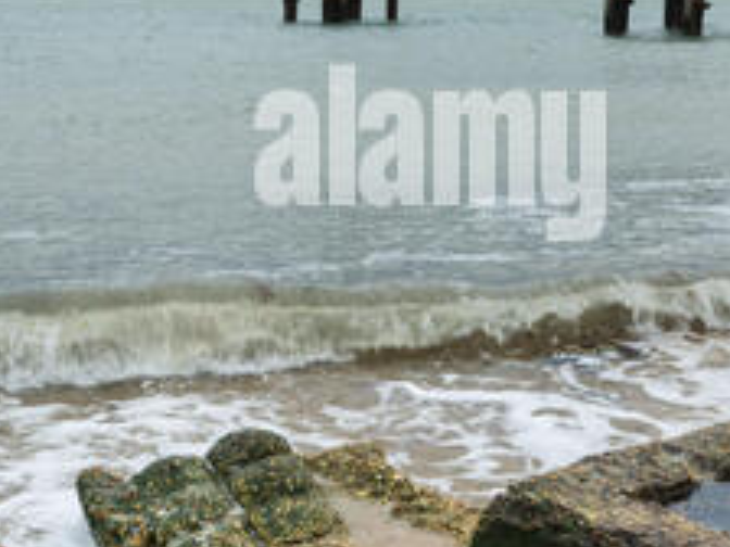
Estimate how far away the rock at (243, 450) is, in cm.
500.0
